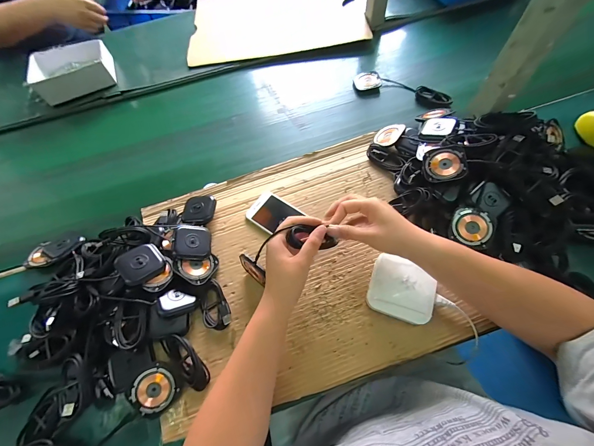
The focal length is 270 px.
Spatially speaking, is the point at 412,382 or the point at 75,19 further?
the point at 75,19

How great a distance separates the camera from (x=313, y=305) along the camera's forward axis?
41.3 centimetres

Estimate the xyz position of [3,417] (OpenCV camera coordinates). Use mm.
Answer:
(-427, 284, 391)

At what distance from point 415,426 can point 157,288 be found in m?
0.37

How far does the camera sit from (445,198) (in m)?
0.45

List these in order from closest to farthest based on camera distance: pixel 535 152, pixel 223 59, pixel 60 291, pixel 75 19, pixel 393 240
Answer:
pixel 393 240, pixel 60 291, pixel 535 152, pixel 223 59, pixel 75 19

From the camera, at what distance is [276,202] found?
488 millimetres

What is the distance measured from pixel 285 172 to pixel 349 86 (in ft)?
0.94

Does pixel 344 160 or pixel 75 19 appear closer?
pixel 344 160

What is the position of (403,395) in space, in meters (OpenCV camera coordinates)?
(0.149, 0.243, 0.378)

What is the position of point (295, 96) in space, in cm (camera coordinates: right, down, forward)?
(-0.3, -30.7, 65.2)

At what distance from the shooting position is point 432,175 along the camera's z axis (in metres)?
0.43

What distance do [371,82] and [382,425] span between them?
0.65 meters

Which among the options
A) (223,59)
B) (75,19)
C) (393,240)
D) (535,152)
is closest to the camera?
(393,240)

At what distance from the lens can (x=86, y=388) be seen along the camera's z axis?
36.1 cm

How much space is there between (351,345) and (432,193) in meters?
0.28

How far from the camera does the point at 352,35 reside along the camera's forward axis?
700 mm

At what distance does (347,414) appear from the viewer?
1.426 feet

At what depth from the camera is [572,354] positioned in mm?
290

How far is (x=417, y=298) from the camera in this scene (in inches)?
14.98

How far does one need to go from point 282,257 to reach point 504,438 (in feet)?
0.90

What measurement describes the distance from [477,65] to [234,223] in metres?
0.60

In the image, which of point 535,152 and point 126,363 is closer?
point 126,363
